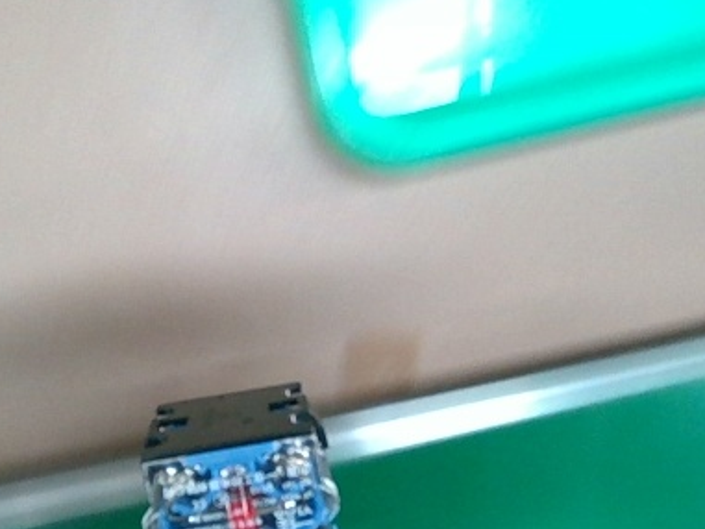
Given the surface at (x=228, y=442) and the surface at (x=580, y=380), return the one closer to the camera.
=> It's the surface at (x=228, y=442).
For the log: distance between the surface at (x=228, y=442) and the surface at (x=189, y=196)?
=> About 13.8 cm.
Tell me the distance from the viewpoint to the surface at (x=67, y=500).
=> The surface at (x=67, y=500) sits about 19.1 cm away.
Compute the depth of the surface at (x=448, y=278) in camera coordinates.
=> Estimated at 27.1 cm.
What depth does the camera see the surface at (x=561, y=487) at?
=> About 21.3 cm.
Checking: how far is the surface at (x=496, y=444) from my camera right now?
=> Its depth is about 20.9 cm.
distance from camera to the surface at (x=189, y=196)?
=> That's 25.3 cm.
